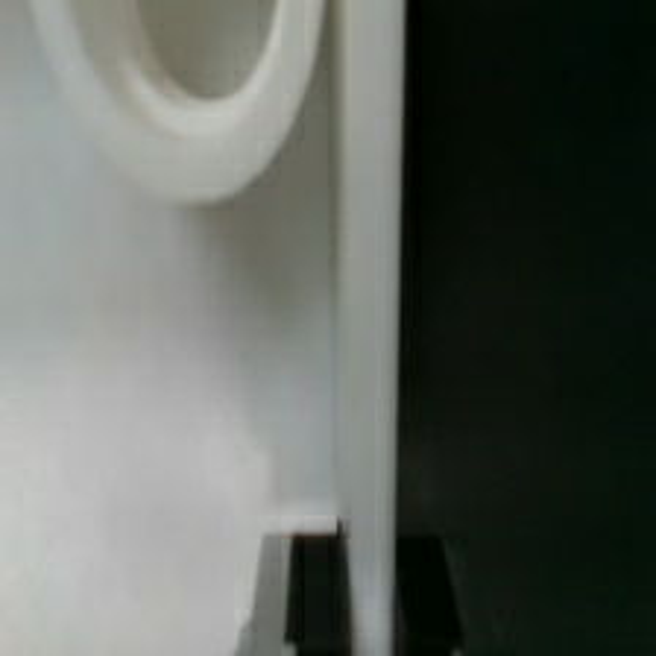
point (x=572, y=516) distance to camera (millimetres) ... 122
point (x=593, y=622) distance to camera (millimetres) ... 129
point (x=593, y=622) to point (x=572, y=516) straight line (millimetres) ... 22
